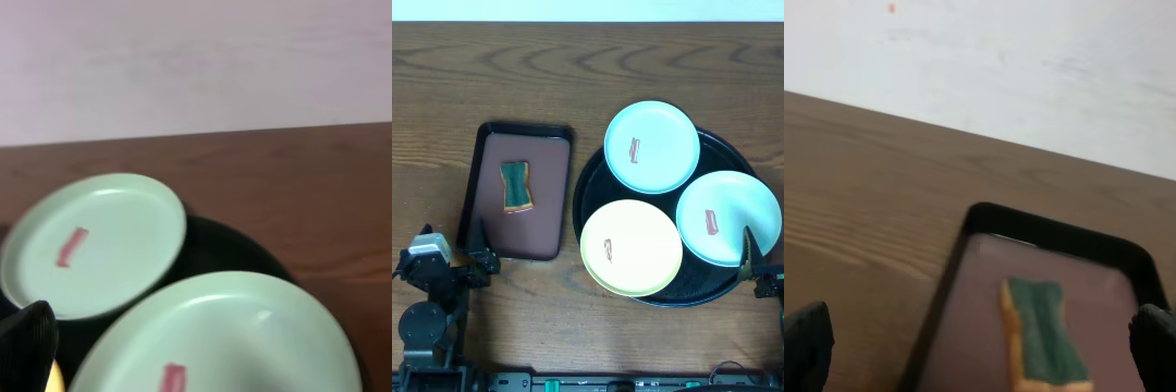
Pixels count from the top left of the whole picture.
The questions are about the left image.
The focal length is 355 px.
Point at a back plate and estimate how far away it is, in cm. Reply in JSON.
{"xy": [94, 245], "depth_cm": 36.7}
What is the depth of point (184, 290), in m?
0.294
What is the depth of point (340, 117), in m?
0.575
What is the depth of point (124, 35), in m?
0.550
